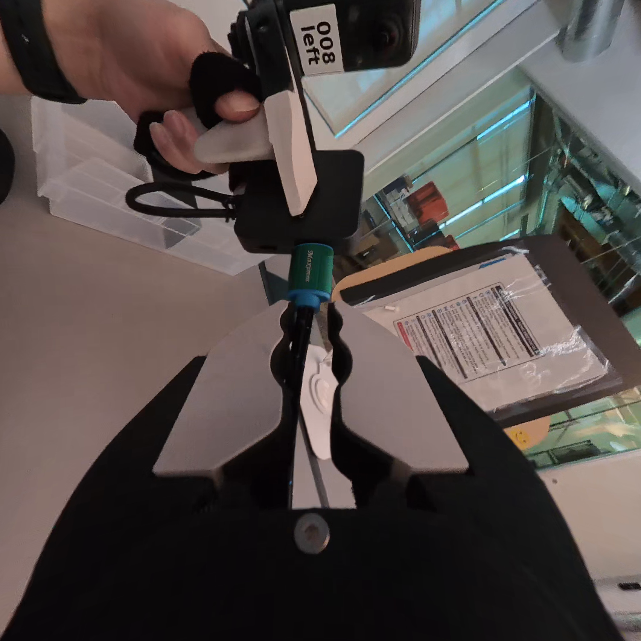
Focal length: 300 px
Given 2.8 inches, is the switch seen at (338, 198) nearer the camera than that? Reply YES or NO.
NO
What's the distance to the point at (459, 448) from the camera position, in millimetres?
Roughly 68 millimetres
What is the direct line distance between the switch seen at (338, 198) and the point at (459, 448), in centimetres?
Roughly 12.0 centimetres
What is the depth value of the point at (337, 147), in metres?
Roughly 3.334 metres
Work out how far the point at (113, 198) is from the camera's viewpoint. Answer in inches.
Roughly 12.6 inches
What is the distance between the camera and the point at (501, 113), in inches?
Roughly 145.7 inches
